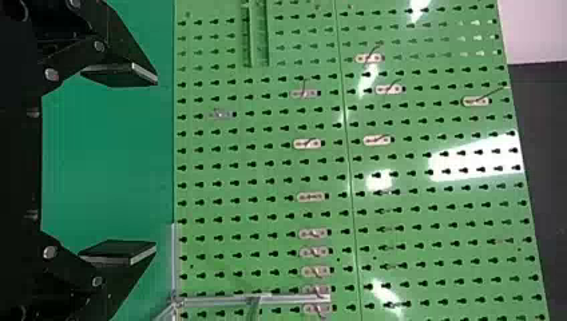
Q: What is the Euclidean distance between pixel (419,161) and pixel (264,236)? In inches, please. Tell me briefly.
A: Straight line: 19.1 inches.
Q: Can you tell how far pixel (425,186) is from the camera? In inches, please. Tell me briefly.
A: Roughly 31.8 inches.
Q: distance pixel (400,265) and pixel (425,186)
In inches, please. Tell me briefly.
A: ~9.1 inches
Q: Estimate the real-world distance between pixel (308,87) and pixel (232,66). In inches, please. Tell me briefly.
A: Roughly 9.3 inches in a straight line.
Q: Less than 66 inches from the camera: is that where pixel (264,236) is? Reply YES or NO.
A: YES.
Q: depth from camera for pixel (308,87)
In inches, please. Tell me briefly.
A: About 33.4 inches from the camera.
